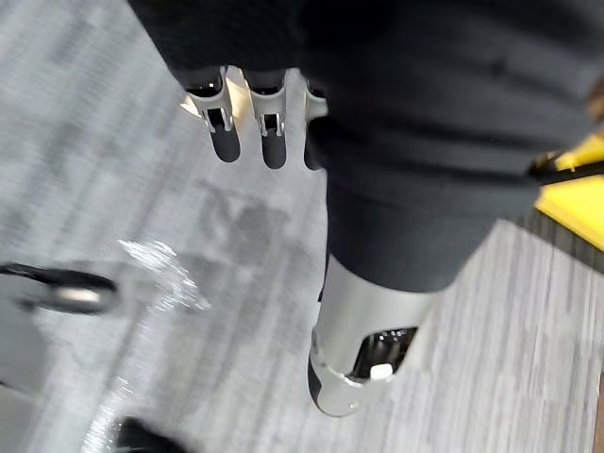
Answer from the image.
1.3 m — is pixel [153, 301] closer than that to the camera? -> Yes
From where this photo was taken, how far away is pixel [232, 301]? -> 0.614 m or so.
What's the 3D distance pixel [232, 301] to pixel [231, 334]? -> Best guess: 0.069 m.
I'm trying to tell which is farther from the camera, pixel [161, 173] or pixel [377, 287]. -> Pixel [161, 173] is further.
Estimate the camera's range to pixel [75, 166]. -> 0.543 m, roughly.
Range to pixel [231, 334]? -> I'd say 0.608 m.
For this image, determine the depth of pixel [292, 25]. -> 0.063 m.
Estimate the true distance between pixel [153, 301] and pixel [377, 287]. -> Somewhere around 0.595 m.
